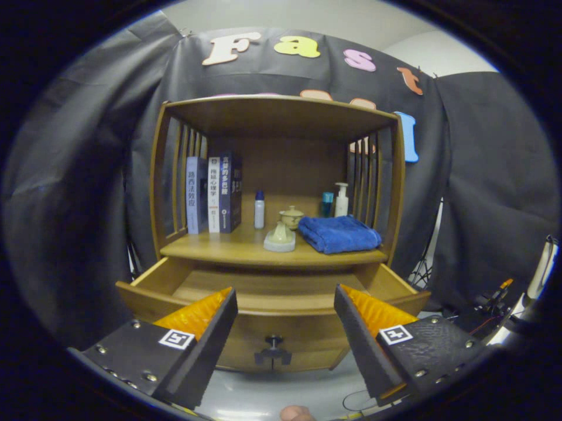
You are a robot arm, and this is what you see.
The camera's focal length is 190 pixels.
Give me the range from the camera to the countertop seen at (211, 248). Give it in meters. Number only.
0.425
Please tell me whether the folded blue towel seen at (338, 233) or the white pump bottle seen at (342, 200) is farther from the camera.
white pump bottle
Please identify which of the spot at (310, 213) and the slim white bottle seen at (258, 209) is nearest the camera.
slim white bottle seen at (258, 209)
Depth reading at the spot at (331, 348) (meters)? Number only.
0.242
By how much does the camera's distance to the pale lidded jar seen at (291, 217) exceed its distance to the cream-coloured stand seen at (280, 239) (meters)? Number only.
0.166
Depth of the spot at (212, 286) from the viewer (meters)? Number only.
0.440
For this image, determine the depth of the spot at (199, 228). Give it in meters. Number only.
0.540
